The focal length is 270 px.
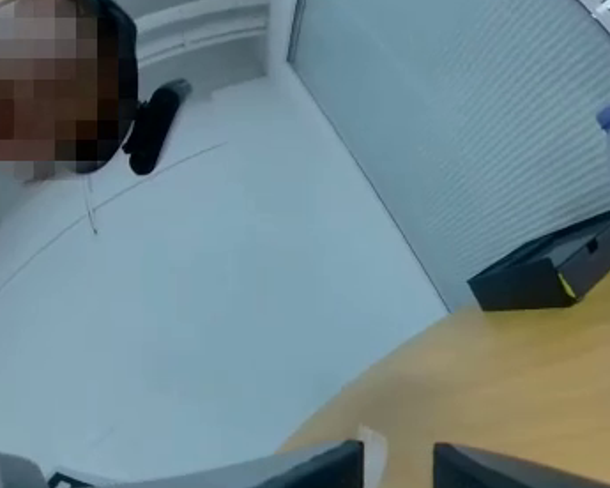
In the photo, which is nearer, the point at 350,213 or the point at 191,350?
the point at 191,350

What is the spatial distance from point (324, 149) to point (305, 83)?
42.0cm

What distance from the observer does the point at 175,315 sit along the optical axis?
1288mm

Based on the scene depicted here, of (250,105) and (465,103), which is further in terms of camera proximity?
(250,105)

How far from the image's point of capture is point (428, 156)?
2.993 feet

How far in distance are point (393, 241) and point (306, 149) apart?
2.569 feet

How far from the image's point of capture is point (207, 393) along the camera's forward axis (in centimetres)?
114.9

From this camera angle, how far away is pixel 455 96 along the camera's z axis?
28.09 inches

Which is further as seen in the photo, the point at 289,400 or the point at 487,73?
the point at 289,400

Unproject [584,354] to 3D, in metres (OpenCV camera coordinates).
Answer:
(0.255, 0.093, 0.142)

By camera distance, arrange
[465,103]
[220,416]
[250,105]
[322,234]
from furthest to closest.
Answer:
[250,105] > [322,234] > [220,416] > [465,103]

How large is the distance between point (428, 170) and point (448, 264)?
0.402 metres

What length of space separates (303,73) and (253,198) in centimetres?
78.3

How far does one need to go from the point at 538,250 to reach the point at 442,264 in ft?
2.211

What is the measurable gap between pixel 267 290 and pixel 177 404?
687 millimetres

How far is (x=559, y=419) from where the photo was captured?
0.105 meters

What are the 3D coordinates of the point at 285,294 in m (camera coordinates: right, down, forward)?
(-0.100, 0.241, 1.325)

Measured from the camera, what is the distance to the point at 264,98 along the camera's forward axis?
1857 millimetres

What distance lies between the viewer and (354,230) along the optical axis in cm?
145.3

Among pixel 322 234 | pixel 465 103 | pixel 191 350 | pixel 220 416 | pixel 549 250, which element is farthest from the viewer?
pixel 322 234

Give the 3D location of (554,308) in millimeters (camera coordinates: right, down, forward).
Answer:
(352, 78, 263)

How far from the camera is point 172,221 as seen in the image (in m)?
1.478

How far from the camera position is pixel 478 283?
0.451 metres
